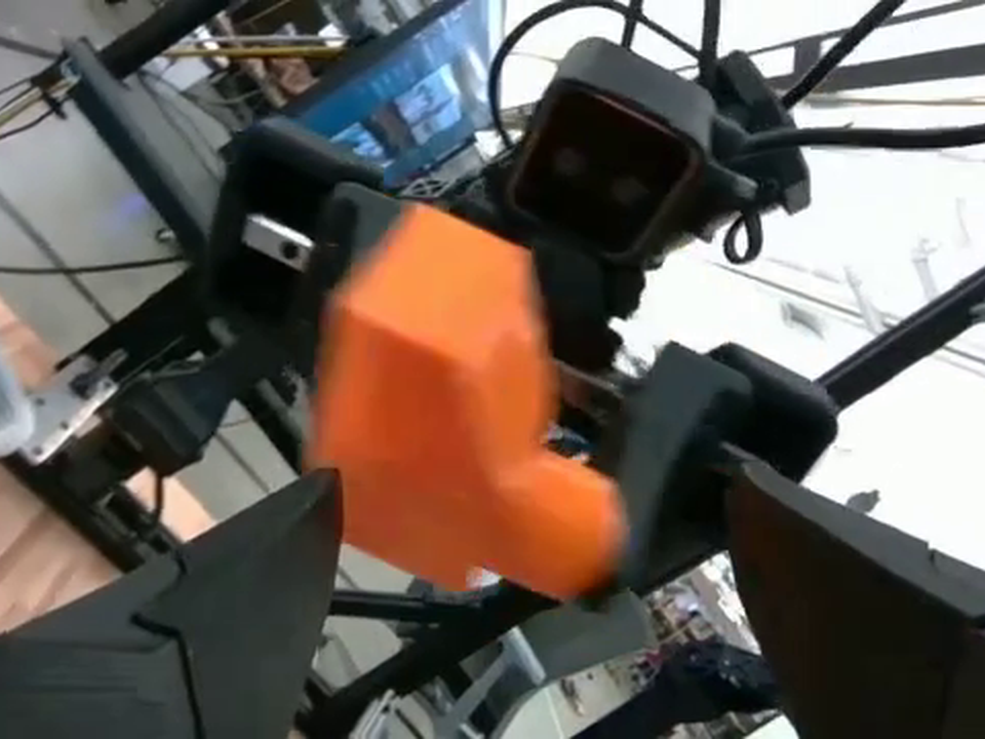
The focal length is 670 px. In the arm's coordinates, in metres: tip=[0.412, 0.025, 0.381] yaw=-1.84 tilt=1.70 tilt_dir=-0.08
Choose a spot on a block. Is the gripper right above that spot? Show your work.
Block: pixel (434, 411)
Where the gripper would land: (489, 520)
Offset right in the picture ≈ -0.022 m
Offset up in the picture ≈ -0.007 m (measured in the arm's xy plane; from this camera angle, the point appears above the landing spot)
Picture right, in the arm's axes = (cos(yaw), sin(yaw)) = (cos(-1.84), sin(-1.84)) = (-0.266, -0.964)
Picture up, in the arm's axes = (-sin(yaw), cos(yaw)) = (0.964, -0.266)
Move = offset right × picture right + offset up × picture up = -0.022 × (-0.266, -0.964) + (-0.007) × (0.964, -0.266) = (-0.001, 0.023) m
New position = tip + move = (0.412, 0.025) + (-0.001, 0.023) = (0.411, 0.048) m
Length of the move = √((-0.001)² + 0.023²) = 0.023 m
Lined up (within 0.02 m)? 0.023 ≥ 0.02, so no
